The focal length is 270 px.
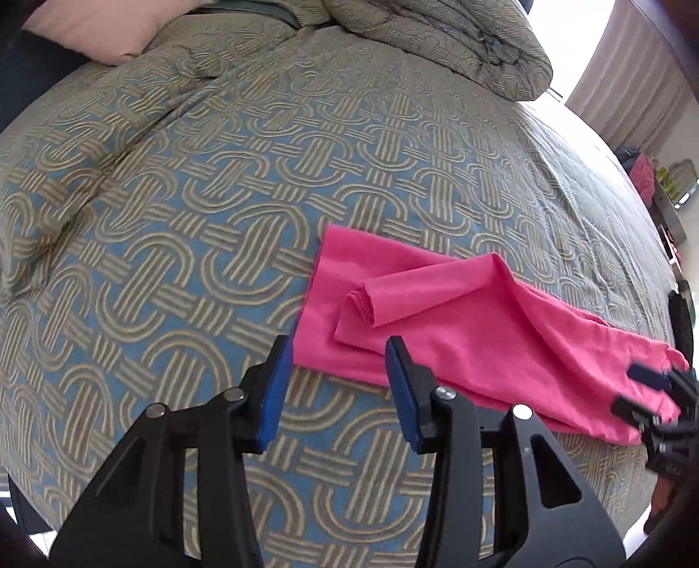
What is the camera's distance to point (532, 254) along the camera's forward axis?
240mm

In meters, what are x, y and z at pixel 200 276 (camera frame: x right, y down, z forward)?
(-0.093, -0.002, 0.166)

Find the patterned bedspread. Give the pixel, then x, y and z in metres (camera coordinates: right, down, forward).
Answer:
(197, 197), at (-0.117, -0.068, 0.196)

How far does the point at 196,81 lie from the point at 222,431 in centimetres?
40.7

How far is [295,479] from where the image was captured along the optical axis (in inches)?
4.63

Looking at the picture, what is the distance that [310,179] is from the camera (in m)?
0.225

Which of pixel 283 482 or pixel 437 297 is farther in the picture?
pixel 437 297

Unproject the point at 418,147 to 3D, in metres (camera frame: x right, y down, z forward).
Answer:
(0.097, -0.157, 0.283)

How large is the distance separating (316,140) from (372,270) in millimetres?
161

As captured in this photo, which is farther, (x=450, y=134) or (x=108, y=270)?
(x=450, y=134)

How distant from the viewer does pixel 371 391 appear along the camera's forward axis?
0.492 feet

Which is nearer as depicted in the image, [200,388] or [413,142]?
[200,388]

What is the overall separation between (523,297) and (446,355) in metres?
0.095

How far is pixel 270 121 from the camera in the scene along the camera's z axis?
259mm

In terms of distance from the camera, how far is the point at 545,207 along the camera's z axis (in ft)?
0.965

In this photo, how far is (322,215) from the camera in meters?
0.208

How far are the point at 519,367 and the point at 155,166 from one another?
369 mm

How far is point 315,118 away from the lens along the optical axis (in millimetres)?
275
